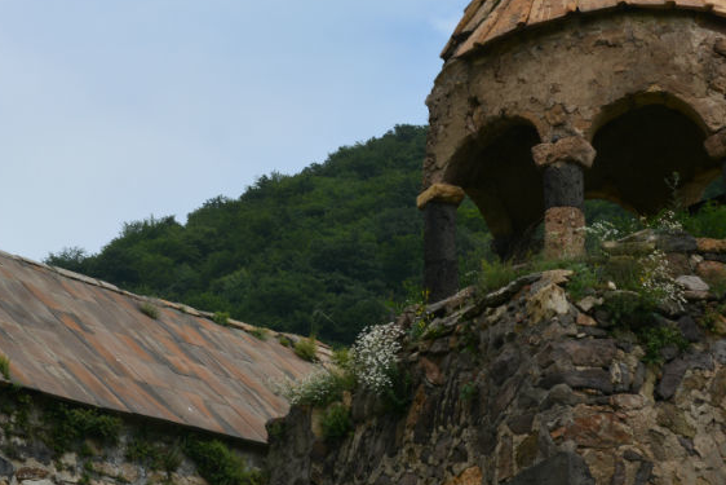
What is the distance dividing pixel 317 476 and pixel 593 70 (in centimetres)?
375

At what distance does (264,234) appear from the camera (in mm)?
30582

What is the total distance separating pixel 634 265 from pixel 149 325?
767 cm

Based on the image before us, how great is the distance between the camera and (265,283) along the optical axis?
27710mm

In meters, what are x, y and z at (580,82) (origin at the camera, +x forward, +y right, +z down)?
(12.11, 1.67, -1.23)

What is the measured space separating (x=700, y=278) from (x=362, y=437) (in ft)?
8.92

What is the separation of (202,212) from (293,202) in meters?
3.05

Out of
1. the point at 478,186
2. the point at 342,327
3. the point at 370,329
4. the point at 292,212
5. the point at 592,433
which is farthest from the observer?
the point at 292,212

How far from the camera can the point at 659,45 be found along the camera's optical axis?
479 inches

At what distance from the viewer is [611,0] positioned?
40.2 ft

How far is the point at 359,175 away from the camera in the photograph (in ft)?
110

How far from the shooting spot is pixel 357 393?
11.4 meters

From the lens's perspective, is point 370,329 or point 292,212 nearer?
point 370,329

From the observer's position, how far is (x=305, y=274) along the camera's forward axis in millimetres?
27604

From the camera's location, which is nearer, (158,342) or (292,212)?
(158,342)

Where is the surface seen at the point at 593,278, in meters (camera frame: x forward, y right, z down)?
(9.73, 1.42, 0.22)

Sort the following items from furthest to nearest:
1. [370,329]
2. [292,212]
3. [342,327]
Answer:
1. [292,212]
2. [342,327]
3. [370,329]

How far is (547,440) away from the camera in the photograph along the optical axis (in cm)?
925

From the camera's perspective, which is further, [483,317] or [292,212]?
[292,212]

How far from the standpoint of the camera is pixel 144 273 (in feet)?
102

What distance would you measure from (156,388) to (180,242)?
1796cm

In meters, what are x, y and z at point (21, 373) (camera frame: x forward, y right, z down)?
(12.51, -2.75, 1.05)

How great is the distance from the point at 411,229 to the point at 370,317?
3.54 metres
